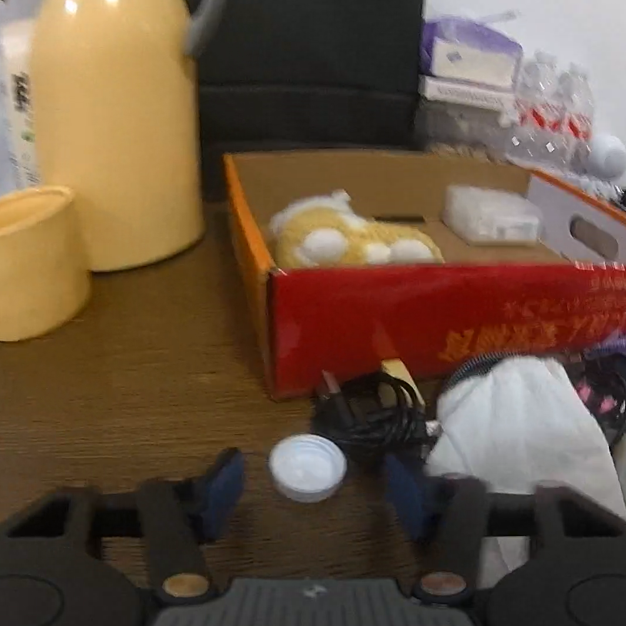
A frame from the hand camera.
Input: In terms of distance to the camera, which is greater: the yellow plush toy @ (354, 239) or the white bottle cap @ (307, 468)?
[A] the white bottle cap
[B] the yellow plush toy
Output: B
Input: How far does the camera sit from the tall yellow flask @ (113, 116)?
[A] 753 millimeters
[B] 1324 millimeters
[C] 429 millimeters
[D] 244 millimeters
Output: D
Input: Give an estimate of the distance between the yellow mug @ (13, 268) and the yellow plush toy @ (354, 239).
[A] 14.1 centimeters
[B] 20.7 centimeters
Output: B
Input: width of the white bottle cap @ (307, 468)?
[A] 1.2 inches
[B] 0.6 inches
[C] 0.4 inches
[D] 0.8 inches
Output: A
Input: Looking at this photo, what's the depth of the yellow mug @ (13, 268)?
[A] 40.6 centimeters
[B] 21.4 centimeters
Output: B
